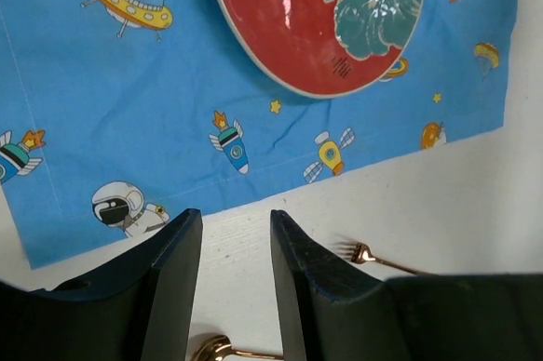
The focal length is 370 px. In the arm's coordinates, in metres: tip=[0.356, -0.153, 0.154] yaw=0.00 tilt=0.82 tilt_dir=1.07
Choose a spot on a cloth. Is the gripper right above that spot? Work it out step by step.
Cloth: at (121, 124)
Where the gripper would land: (154, 166)
Offset right in the image ≈ -0.022 m
Offset up in the image ≈ 0.032 m
Image right, in the arm's axes = (cos(yaw), sin(yaw)) = (cos(0.00), sin(0.00)) = (1.000, 0.000)
Image up, in the arm's axes = (-sin(yaw), cos(yaw)) = (0.000, 1.000)
Move = offset right × image right + offset up × image up = -0.022 × (1.000, 0.000) + 0.032 × (0.000, 1.000) = (-0.022, 0.032) m
Goal = tip + move = (0.356, -0.153) + (-0.022, 0.032) = (0.334, -0.121) m
Distance to move = √((-0.022)² + 0.032²) = 0.039 m
Lined up (within 0.02 m)? 0.039 ≥ 0.02, so no
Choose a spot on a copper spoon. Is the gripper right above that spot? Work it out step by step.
Copper spoon: at (214, 348)
Where the gripper would land: (154, 166)
Offset right in the image ≈ 0.042 m
Offset up in the image ≈ -0.167 m
Image right, in the arm's axes = (cos(yaw), sin(yaw)) = (cos(0.00), sin(0.00)) = (1.000, 0.000)
Image up, in the arm's axes = (-sin(yaw), cos(yaw)) = (0.000, 1.000)
Move = offset right × image right + offset up × image up = 0.042 × (1.000, 0.000) + (-0.167) × (0.000, 1.000) = (0.042, -0.167) m
Goal = tip + move = (0.356, -0.153) + (0.042, -0.167) = (0.398, -0.320) m
Distance to move = √(0.042² + (-0.167)²) = 0.172 m
Lined up (within 0.02 m)? 0.172 ≥ 0.02, so no
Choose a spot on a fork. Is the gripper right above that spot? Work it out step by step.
Fork: at (355, 252)
Where the gripper would land: (154, 166)
Offset right in the image ≈ 0.211 m
Offset up in the image ≈ -0.113 m
Image right, in the arm's axes = (cos(yaw), sin(yaw)) = (cos(0.00), sin(0.00)) = (1.000, 0.000)
Image up, in the arm's axes = (-sin(yaw), cos(yaw)) = (0.000, 1.000)
Move = offset right × image right + offset up × image up = 0.211 × (1.000, 0.000) + (-0.113) × (0.000, 1.000) = (0.211, -0.113) m
Goal = tip + move = (0.356, -0.153) + (0.211, -0.113) = (0.567, -0.266) m
Distance to move = √(0.211² + (-0.113)²) = 0.239 m
Lined up (within 0.02 m)? 0.239 ≥ 0.02, so no
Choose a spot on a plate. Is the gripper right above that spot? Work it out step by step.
Plate: at (324, 18)
Where the gripper would land: (154, 166)
Offset right in the image ≈ 0.144 m
Offset up in the image ≈ 0.115 m
Image right, in the arm's axes = (cos(yaw), sin(yaw)) = (cos(0.00), sin(0.00)) = (1.000, 0.000)
Image up, in the arm's axes = (-sin(yaw), cos(yaw)) = (0.000, 1.000)
Move = offset right × image right + offset up × image up = 0.144 × (1.000, 0.000) + 0.115 × (0.000, 1.000) = (0.144, 0.115) m
Goal = tip + move = (0.356, -0.153) + (0.144, 0.115) = (0.500, -0.038) m
Distance to move = √(0.144² + 0.115²) = 0.184 m
Lined up (within 0.02 m)? 0.184 ≥ 0.02, so no
